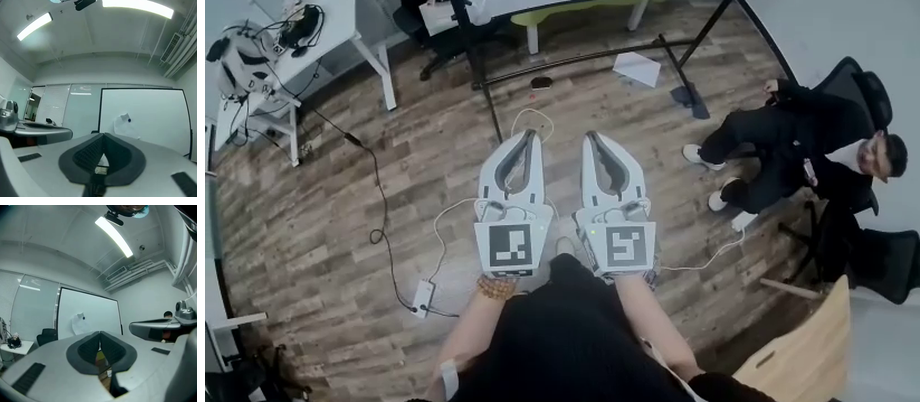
what depth is the magnet at (x=129, y=119) at
Give it in feet. Tell me briefly.
Answer:
2.2 feet from the camera.
Tell me the distance between the camera and the whiteboard at (x=160, y=115). Give it in feet. Tell me briefly.
Answer:
Somewhere near 1.9 feet.
depth check: pixel (x=47, y=65) vs pixel (x=56, y=46), which is farther
Tell me briefly.
Answer:
Pixel (x=47, y=65).
What's the depth of pixel (x=98, y=53) in this frame, in feet? Tell me briefly.
Answer:
Around 7.4 feet.
Pick the farther one: pixel (x=93, y=74) or pixel (x=50, y=66). Tell me briefly.
Answer:
Pixel (x=50, y=66), I'd say.
Estimate depth: pixel (x=162, y=66). Give it in feet. Tell me briefly.
Answer:
Pixel (x=162, y=66) sits about 6.2 feet away.
For this image, determine the depth of pixel (x=133, y=50). Give it in feet. Tell me briefly.
Answer:
Approximately 6.0 feet.
